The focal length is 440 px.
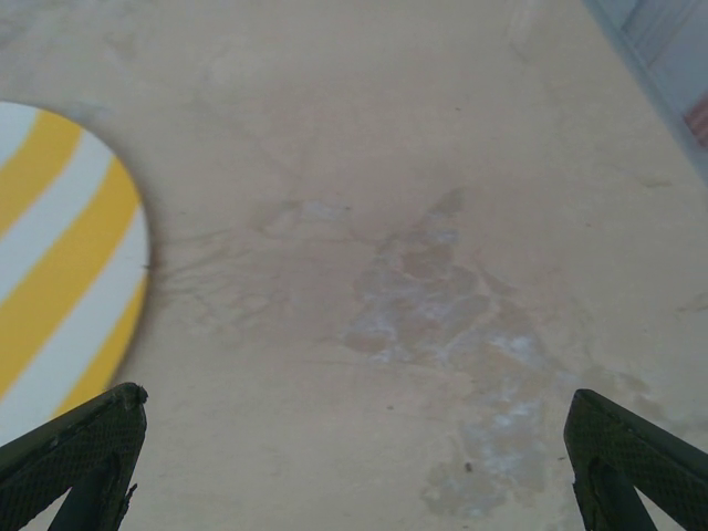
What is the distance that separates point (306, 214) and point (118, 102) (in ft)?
0.510

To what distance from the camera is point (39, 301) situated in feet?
0.740

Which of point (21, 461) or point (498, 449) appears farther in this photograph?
point (498, 449)

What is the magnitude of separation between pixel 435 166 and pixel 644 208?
12.7 centimetres

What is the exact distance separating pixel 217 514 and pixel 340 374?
0.270ft

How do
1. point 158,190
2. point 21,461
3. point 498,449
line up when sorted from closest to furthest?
point 21,461, point 498,449, point 158,190

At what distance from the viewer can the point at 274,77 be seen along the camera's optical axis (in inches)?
11.75

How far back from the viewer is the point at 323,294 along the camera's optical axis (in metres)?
0.235

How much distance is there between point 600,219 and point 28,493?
0.916 feet

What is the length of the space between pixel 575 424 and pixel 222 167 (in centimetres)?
23.7

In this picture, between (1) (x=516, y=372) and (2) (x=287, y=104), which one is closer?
(1) (x=516, y=372)

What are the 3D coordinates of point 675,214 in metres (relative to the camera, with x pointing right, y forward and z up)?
(0.193, 0.257, 0.029)

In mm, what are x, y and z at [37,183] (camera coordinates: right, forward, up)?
(-186, 256, 47)

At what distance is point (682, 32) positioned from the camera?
32.3cm

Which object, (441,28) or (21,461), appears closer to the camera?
(21,461)

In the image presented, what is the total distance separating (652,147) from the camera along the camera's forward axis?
0.277 m

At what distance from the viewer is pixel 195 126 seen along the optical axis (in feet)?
0.921

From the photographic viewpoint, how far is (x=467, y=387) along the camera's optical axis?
21.6cm

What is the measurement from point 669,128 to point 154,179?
0.333m

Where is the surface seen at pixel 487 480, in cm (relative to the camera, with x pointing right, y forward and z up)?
(6.2, 19.9, -10.0)

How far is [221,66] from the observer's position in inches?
11.90

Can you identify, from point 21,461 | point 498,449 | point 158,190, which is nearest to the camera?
point 21,461

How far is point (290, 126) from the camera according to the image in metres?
0.281
